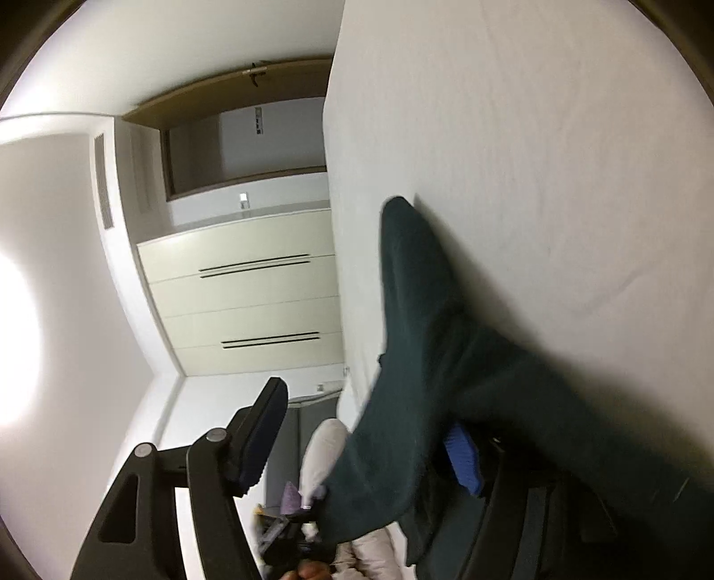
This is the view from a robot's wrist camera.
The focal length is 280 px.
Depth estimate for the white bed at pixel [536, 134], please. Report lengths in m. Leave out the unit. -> 0.07
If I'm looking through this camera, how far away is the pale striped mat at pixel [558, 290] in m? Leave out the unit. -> Pale striped mat not found.
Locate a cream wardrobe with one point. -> [250, 295]
